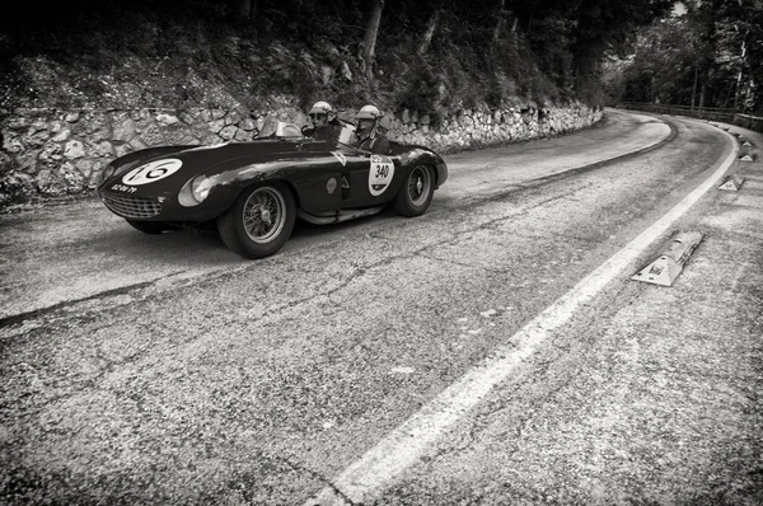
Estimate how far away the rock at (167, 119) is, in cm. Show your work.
Edges: (155, 119), (179, 119)
Actual size ≈ 36.5 cm
Apparent size = 179 - 155 = 24 px
Focal length ≈ 500 px
Depth = focal length * actual size / apparent size = 500 * 36.5 / 24 = 760.4 cm
